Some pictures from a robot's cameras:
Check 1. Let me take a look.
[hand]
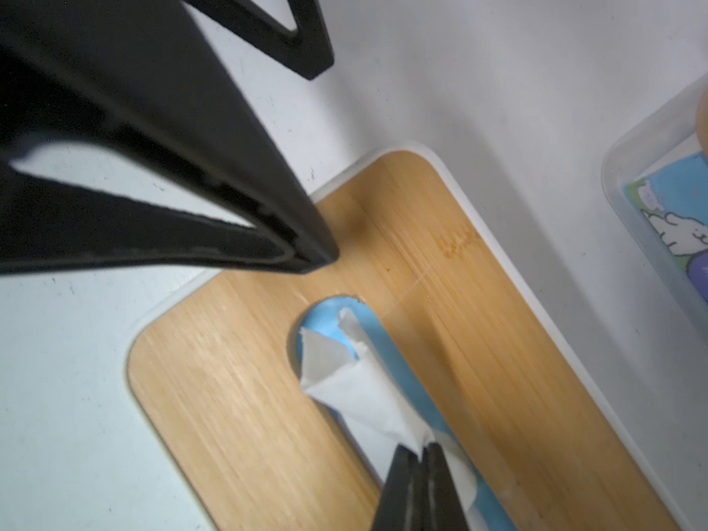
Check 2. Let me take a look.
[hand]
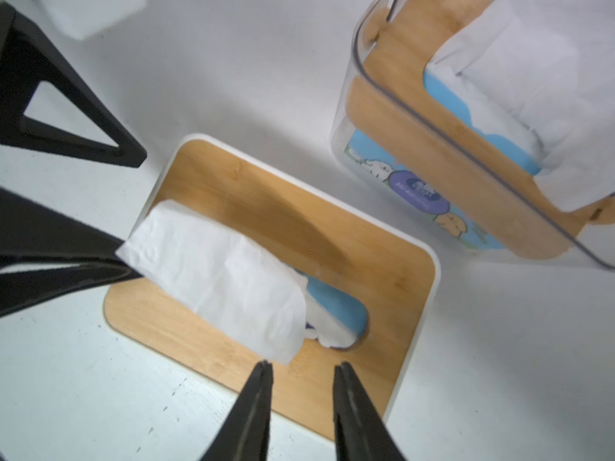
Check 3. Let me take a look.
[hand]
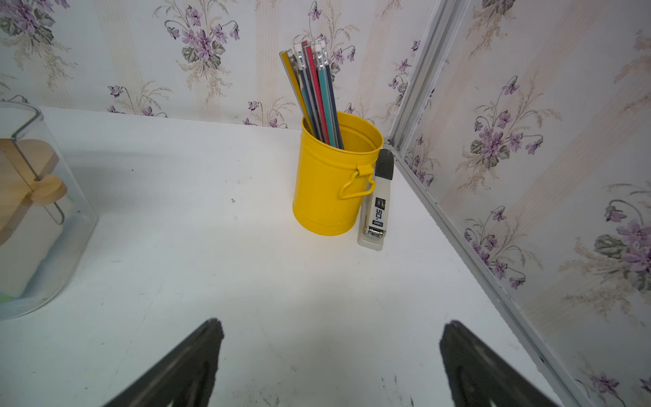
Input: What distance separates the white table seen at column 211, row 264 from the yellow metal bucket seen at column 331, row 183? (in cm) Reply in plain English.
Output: Straight line: 14.7cm.
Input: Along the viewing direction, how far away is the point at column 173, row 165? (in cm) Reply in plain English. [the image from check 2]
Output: It's about 15.2cm away.
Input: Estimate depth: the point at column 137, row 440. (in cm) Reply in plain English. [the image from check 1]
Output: About 19.2cm from the camera.
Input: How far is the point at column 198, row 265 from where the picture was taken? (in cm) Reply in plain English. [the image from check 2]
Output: It's about 10.0cm away.
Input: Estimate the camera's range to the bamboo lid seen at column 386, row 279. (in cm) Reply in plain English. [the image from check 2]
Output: 15.5cm, roughly.
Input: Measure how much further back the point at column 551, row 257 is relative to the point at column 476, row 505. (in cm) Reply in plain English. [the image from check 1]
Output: Around 7.2cm deeper.
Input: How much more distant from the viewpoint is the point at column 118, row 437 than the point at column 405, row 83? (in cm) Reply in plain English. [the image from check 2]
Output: Around 3.5cm deeper.
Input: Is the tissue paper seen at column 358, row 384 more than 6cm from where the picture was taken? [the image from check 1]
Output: Yes
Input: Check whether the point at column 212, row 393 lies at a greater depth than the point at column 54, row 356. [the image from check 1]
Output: No
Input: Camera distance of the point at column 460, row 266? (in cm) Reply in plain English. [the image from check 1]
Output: It's roughly 10.8cm from the lens.
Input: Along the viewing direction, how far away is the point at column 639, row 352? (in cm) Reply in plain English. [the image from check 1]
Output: Its depth is about 16.4cm.
